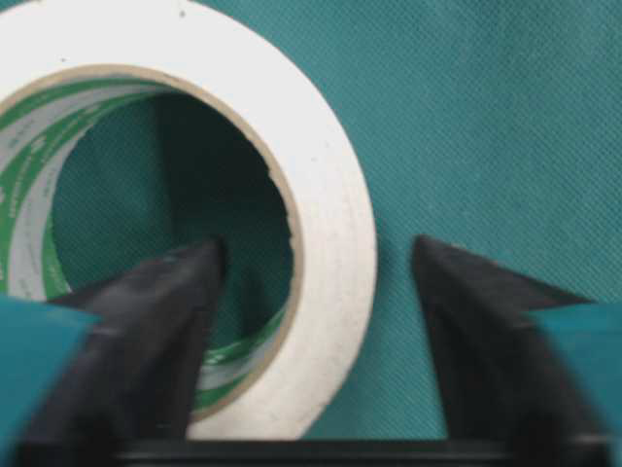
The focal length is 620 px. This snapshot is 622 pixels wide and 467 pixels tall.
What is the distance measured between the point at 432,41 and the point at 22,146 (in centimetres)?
11.5

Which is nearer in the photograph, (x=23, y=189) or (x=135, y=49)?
(x=135, y=49)

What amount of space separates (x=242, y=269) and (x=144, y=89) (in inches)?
2.33

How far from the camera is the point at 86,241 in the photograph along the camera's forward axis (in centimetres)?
18.8

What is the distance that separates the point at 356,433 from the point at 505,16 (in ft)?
0.433

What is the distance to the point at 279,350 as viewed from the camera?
0.454 ft

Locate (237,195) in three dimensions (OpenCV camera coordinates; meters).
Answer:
(-0.019, -0.010, 0.185)

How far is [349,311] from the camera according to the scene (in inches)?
5.34

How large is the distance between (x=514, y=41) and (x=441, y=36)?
0.068ft

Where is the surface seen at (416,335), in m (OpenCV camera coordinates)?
(0.035, 0.032, 0.188)

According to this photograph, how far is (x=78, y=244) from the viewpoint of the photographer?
0.189 meters

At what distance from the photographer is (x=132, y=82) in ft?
0.477

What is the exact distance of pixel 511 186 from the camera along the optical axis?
0.596 ft

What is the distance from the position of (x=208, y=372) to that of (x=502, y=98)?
0.376 feet

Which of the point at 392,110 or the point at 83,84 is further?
the point at 392,110

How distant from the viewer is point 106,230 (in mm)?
188

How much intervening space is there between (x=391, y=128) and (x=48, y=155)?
9.7 centimetres

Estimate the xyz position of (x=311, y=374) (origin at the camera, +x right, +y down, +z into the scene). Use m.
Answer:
(0.003, 0.032, 0.139)

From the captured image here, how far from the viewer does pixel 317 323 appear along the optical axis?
137mm

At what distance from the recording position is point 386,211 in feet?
0.604

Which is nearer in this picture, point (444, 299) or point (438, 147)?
point (444, 299)
